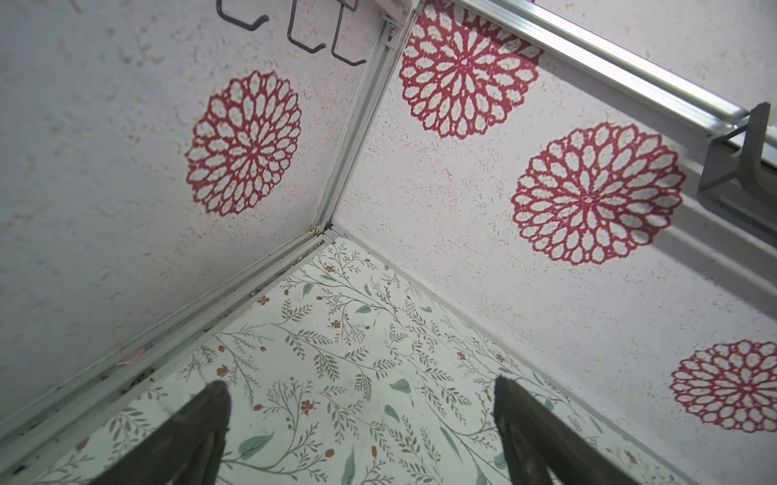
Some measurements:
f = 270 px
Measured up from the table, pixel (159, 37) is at 0.25 m.
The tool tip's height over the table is 0.22 m.
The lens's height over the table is 0.31 m.
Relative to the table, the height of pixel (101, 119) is 0.20 m.
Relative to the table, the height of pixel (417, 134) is 0.22 m.
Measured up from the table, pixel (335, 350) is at 0.00 m.
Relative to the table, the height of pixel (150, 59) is 0.24 m.
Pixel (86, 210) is 0.13 m above the table.
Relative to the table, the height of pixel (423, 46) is 0.34 m.
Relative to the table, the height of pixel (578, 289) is 0.15 m.
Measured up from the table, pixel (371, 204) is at 0.07 m.
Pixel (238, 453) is 0.00 m above the table.
